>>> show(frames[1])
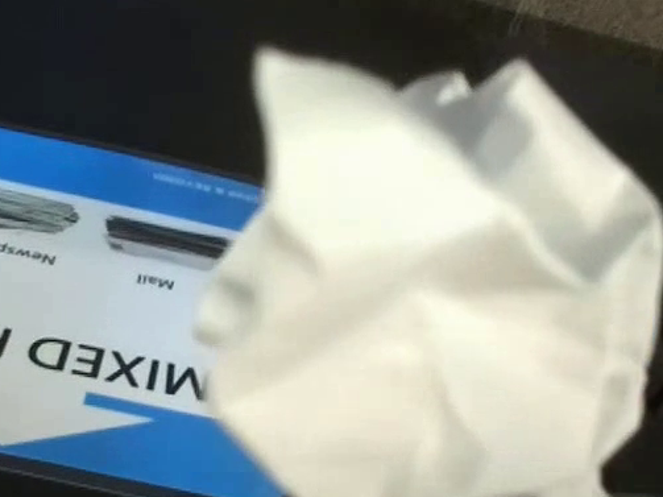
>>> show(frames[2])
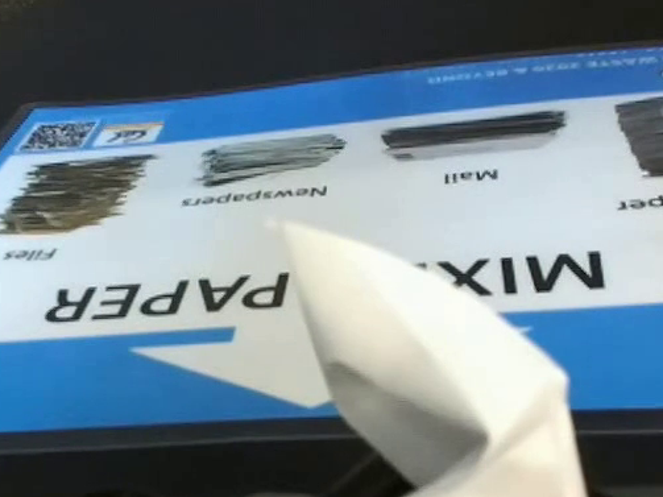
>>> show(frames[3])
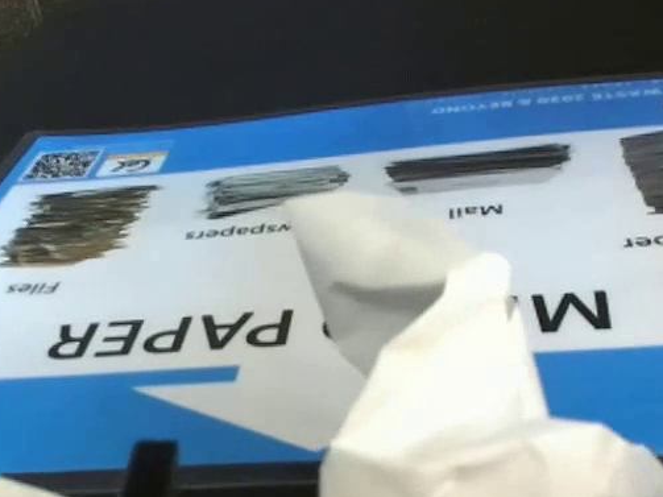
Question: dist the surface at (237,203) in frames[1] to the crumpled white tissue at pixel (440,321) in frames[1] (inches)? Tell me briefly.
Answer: Looks like 14.9 in.

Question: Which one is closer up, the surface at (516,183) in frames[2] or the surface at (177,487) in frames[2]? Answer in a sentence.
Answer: It looks like the surface at (177,487) in frames[2] is nearer.

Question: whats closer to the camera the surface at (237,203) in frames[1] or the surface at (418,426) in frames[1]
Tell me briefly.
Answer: Closer: the surface at (418,426) in frames[1]

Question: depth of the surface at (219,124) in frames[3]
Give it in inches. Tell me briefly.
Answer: Close to 15.9 in.

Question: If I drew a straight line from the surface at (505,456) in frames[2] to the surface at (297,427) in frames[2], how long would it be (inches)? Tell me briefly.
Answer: Roughly 3.1 in in a straight line.

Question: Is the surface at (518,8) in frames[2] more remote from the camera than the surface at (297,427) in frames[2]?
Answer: Yes.

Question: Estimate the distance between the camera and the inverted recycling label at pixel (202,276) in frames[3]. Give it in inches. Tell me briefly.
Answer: Roughly 11.3 in.

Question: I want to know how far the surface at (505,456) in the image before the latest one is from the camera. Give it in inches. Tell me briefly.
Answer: 5.4 in or so.

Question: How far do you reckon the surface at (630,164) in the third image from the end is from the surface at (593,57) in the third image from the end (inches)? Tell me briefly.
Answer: approx 8.5 in

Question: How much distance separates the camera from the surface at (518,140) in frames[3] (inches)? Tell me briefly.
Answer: Estimated at 13.7 in.

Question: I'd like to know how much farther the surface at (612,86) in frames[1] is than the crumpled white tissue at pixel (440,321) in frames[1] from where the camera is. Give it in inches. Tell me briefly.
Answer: About 27.4 in.

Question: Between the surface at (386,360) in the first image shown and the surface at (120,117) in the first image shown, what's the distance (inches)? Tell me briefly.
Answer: 17.3 in

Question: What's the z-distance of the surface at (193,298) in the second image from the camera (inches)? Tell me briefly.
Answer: Depth: 10.2 in.

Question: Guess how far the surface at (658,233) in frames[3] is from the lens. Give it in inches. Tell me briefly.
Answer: Depth: 10.9 in.

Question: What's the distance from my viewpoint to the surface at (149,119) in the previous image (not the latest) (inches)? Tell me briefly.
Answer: Depth: 15.4 in.

